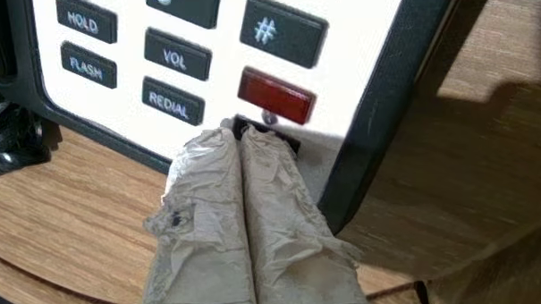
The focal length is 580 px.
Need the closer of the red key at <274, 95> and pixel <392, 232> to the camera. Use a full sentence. Of the red key at <274, 95> and pixel <392, 232>, the lower depth value goes to the red key at <274, 95>.
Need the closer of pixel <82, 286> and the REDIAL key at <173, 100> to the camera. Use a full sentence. Of pixel <82, 286> and the REDIAL key at <173, 100>, the lower depth value goes to the REDIAL key at <173, 100>.
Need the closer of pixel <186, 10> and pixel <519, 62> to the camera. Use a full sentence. Of pixel <186, 10> and pixel <519, 62>, the lower depth value goes to pixel <186, 10>.
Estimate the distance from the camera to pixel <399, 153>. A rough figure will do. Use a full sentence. Seen from the camera, pixel <399, 153> lies at a depth of 148 mm.
